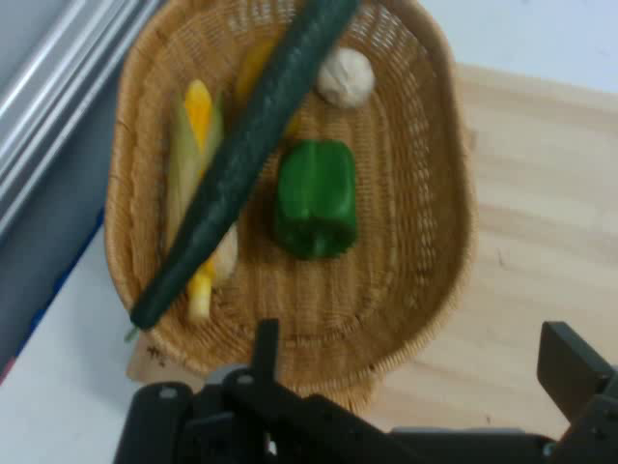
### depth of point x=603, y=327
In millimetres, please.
461 millimetres.

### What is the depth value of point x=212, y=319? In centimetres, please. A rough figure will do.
44 centimetres.

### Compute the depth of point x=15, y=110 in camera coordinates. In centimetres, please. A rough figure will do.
51 centimetres.

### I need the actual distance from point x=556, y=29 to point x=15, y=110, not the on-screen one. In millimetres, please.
507 millimetres.

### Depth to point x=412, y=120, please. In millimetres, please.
501 millimetres.

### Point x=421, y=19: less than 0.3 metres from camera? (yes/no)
No.

